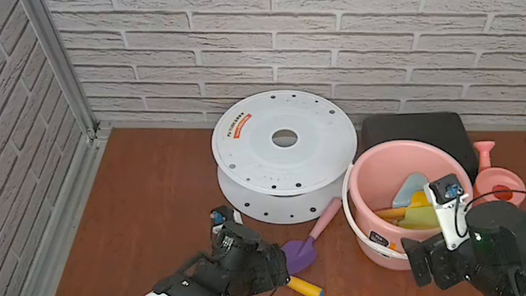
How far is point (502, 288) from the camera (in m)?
0.557
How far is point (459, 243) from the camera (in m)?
0.646
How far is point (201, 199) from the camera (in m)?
1.091
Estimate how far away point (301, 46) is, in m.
1.092
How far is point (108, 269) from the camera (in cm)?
99.1
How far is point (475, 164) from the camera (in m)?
1.064
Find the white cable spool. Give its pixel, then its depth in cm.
(280, 158), 104.6 cm
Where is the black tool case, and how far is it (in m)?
(451, 123), 1.177 m
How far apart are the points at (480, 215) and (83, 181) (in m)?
0.916
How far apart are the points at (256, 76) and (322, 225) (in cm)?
38.2
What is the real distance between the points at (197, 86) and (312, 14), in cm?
32.7
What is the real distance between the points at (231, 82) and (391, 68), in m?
0.369
